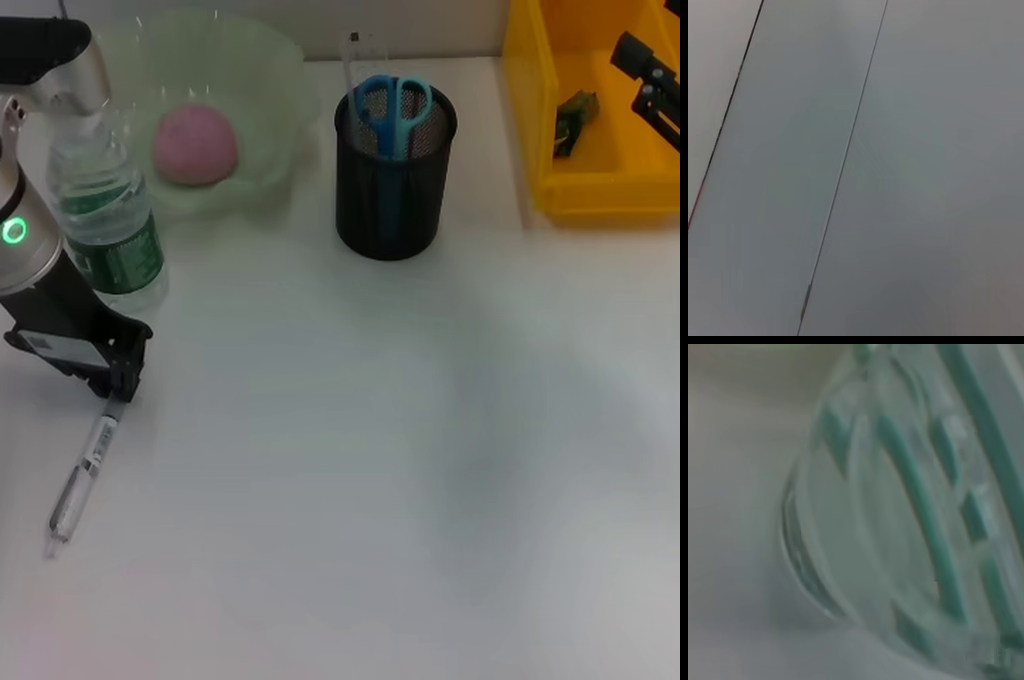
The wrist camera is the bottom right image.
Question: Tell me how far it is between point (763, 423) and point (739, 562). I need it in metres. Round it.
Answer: 0.04 metres

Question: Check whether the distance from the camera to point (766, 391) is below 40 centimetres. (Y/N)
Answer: Y

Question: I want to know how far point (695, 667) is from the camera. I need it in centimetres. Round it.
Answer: 18 centimetres

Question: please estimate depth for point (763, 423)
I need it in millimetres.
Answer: 189 millimetres

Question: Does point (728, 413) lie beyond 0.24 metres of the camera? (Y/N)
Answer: N

